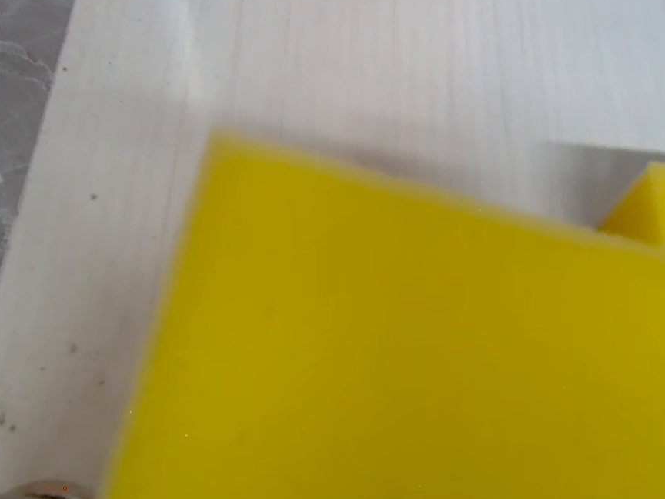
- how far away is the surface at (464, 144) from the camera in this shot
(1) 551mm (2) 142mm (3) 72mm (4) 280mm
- 2
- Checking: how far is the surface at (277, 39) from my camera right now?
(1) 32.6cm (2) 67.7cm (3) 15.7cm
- 3
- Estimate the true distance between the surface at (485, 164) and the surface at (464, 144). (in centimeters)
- 0.8cm
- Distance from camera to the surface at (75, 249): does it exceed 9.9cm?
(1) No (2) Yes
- 2
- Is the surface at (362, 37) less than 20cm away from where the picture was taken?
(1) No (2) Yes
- 2
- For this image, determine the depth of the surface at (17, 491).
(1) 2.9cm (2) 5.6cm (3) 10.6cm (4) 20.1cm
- 3
